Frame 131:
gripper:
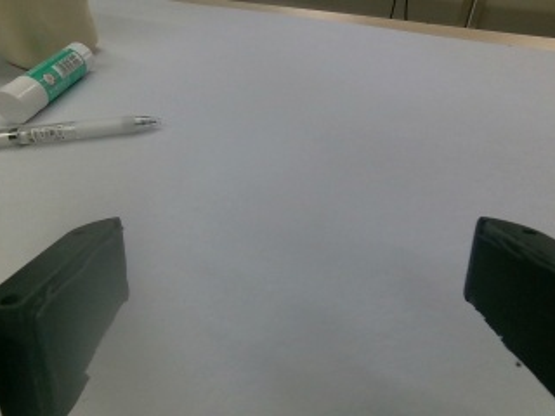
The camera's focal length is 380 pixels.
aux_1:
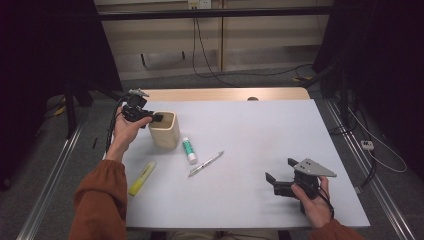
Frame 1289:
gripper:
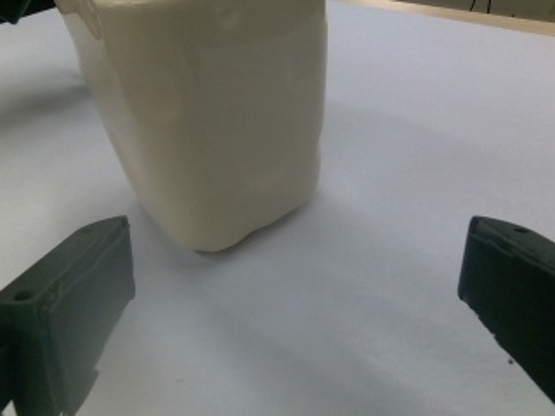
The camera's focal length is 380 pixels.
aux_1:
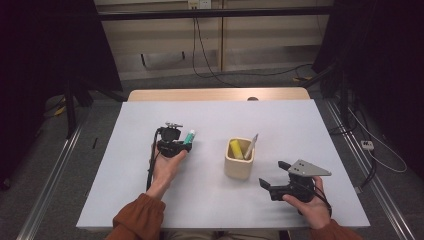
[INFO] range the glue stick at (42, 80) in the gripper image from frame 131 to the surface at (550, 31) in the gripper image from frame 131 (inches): 59.0
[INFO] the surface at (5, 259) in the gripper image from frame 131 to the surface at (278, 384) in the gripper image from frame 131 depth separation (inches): 1.6
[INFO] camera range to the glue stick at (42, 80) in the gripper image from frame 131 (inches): 10.6
